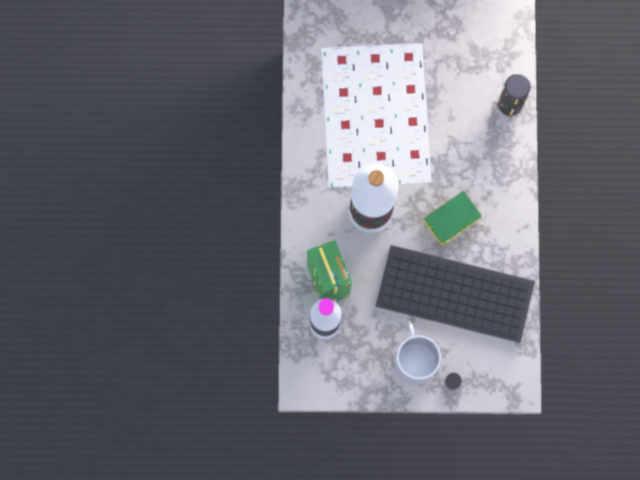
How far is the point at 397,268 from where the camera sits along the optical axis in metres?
3.517

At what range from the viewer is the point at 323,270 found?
335.0 cm

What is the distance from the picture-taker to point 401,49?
3621 millimetres

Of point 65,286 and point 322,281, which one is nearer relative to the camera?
point 322,281

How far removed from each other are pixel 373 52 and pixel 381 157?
0.739 feet

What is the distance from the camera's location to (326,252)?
335.7cm

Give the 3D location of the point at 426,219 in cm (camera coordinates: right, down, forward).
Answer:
(21.6, -4.2, 352.6)

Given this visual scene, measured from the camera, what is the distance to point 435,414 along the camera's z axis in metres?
4.284

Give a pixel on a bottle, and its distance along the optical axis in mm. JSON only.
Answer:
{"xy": [325, 318], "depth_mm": 3325}

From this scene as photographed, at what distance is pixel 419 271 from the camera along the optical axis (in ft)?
11.526

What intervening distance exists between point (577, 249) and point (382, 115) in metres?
0.973

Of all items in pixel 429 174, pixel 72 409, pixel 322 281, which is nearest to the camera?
pixel 322 281

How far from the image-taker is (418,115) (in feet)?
11.791

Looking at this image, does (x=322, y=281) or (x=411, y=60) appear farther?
(x=411, y=60)

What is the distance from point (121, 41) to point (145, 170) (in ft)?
1.138

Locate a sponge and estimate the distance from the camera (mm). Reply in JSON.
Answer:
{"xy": [452, 218], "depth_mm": 3527}

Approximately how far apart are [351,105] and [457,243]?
361 mm

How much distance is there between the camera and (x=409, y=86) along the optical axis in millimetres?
3606

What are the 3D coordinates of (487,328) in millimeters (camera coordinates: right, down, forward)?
(336, 178, 3491)
